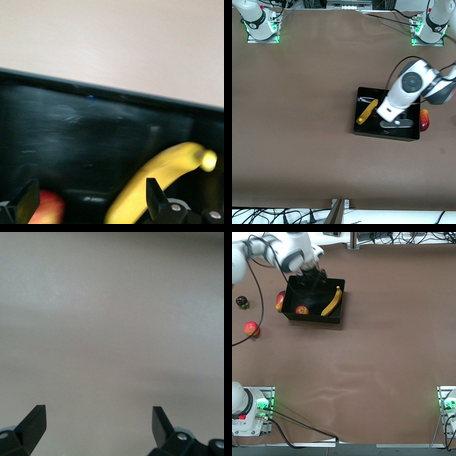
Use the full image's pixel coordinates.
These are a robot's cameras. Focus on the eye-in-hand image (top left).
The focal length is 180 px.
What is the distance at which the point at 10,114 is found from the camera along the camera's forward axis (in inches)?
10.67

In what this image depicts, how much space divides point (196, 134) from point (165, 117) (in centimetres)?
5.1

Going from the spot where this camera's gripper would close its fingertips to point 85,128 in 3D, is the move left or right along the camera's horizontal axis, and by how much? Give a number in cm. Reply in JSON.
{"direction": "left", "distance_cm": 2.5}

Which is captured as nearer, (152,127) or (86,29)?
(86,29)

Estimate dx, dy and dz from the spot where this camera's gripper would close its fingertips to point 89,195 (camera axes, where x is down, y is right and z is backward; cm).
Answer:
(7.4, -2.0, -13.3)

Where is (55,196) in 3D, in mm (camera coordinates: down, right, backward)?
(128, -85, -268)

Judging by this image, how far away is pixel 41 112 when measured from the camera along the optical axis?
0.275 metres

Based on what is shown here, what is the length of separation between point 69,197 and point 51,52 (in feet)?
0.767

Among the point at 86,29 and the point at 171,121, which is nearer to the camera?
the point at 86,29

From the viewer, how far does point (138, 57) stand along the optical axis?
279 mm

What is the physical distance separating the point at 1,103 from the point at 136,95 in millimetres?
210

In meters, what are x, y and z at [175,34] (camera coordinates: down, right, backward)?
(-0.118, 0.097, -0.280)

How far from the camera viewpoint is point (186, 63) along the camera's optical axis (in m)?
0.286

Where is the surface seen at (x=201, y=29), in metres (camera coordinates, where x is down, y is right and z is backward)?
(-0.127, 0.138, -0.282)

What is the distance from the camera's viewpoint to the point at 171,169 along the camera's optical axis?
0.247 meters

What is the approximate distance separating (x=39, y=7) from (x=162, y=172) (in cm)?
29.4

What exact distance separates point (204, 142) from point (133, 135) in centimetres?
10.3

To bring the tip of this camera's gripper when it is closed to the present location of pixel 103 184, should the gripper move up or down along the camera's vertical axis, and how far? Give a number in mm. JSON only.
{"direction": "down", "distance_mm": 56}

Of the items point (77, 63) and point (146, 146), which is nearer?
point (77, 63)

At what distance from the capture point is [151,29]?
0.276m

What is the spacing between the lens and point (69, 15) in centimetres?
26.4

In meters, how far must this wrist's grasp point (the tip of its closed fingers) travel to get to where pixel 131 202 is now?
0.108

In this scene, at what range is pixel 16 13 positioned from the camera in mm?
257

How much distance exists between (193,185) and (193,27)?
0.238 m

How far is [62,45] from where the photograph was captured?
26.8 centimetres
